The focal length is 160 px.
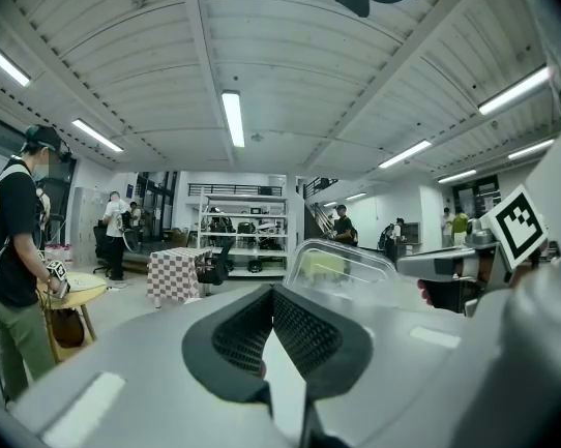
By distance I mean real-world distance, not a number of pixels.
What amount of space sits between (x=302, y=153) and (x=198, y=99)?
254.9 cm

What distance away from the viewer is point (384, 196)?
5230 mm

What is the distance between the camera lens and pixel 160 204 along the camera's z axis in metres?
5.47

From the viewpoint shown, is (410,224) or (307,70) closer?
(307,70)

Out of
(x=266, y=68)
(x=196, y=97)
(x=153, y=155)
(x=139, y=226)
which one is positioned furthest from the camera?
(x=139, y=226)

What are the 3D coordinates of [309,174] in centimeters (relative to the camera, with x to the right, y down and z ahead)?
(85.7, -142.6, 430.7)

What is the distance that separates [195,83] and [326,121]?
2.15 m

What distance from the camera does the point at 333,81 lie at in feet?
4.89

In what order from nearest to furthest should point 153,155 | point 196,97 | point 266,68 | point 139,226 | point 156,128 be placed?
point 266,68 → point 196,97 → point 156,128 → point 153,155 → point 139,226

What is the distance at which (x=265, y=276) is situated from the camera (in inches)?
145.49

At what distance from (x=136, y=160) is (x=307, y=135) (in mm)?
4705

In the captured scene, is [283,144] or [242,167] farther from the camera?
[242,167]

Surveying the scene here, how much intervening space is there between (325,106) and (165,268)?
3.27m

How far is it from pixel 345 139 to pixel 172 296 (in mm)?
4073

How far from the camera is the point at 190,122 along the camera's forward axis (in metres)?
2.21

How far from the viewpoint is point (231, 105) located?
1490mm

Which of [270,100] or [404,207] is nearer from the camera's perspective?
[270,100]

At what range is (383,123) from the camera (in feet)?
7.23

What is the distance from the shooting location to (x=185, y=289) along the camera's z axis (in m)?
1.76

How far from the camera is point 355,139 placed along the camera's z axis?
9.239 feet

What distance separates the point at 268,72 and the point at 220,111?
83.2cm

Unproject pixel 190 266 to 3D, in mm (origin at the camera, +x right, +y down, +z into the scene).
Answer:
(-1108, 546, 1762)

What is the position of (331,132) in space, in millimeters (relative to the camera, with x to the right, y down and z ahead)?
(990, -1720, 2608)
